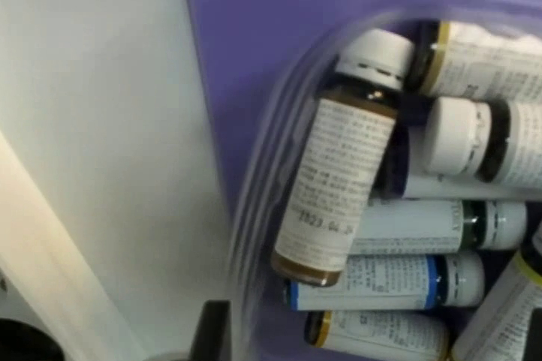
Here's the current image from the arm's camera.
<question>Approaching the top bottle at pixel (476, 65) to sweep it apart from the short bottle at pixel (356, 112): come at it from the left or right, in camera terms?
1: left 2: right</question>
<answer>1: left</answer>
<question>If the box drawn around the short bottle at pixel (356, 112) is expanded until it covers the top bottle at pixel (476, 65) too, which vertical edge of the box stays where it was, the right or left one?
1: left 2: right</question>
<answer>1: left</answer>
